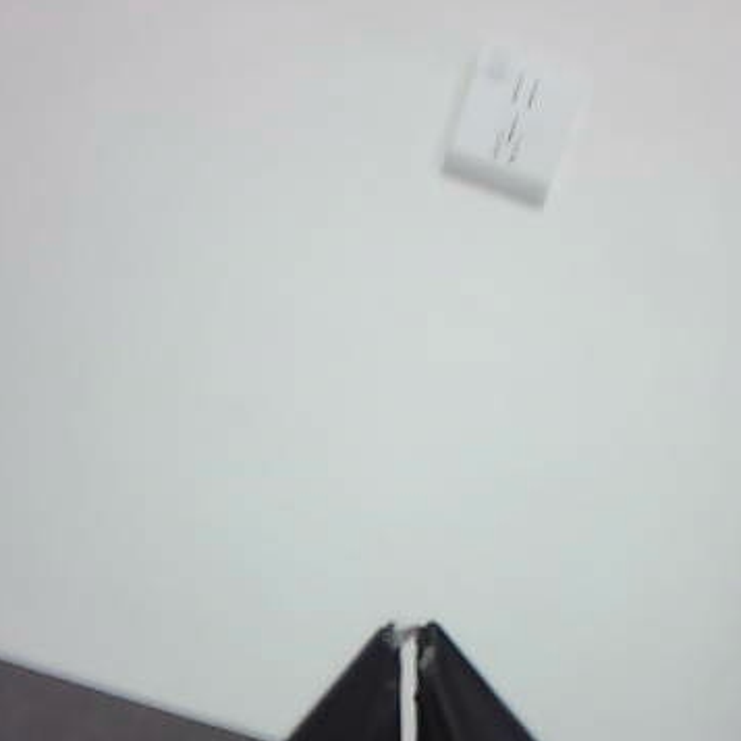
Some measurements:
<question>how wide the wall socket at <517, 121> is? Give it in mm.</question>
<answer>85 mm.</answer>
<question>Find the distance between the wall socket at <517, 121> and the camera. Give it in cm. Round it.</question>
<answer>72 cm.</answer>
